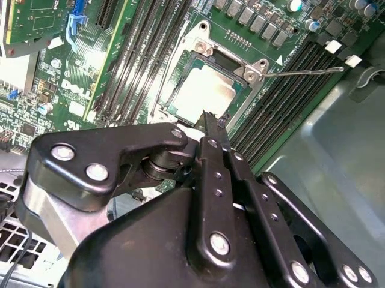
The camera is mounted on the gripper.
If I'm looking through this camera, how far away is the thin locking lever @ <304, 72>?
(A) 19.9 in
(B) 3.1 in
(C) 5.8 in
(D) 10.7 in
C
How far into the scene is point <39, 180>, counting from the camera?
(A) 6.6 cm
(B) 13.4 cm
A
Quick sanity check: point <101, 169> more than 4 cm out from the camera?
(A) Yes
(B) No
A
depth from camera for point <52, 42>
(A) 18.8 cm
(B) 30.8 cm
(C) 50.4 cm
A
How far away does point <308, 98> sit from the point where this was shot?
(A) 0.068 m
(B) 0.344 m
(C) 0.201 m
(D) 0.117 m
C
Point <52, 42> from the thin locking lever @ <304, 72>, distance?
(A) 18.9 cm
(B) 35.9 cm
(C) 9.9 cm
A
